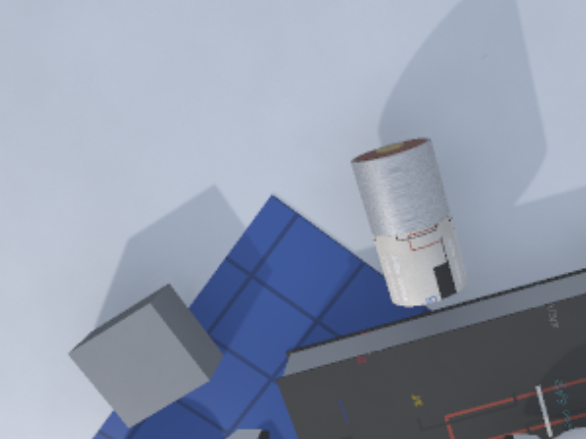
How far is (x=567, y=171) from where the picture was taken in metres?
0.28

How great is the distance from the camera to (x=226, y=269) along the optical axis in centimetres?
30.5

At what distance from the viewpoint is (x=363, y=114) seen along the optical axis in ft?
0.92

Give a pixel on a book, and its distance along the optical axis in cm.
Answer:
(494, 375), 27.0 cm

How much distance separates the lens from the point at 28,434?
338 millimetres

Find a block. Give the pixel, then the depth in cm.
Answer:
[147, 355], 29.2 cm

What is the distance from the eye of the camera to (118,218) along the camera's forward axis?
30.7 centimetres

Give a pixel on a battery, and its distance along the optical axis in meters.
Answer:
(410, 222), 0.255 meters

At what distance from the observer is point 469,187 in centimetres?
28.2

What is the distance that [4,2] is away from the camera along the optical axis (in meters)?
0.29

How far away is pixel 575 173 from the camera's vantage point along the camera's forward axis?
0.27m
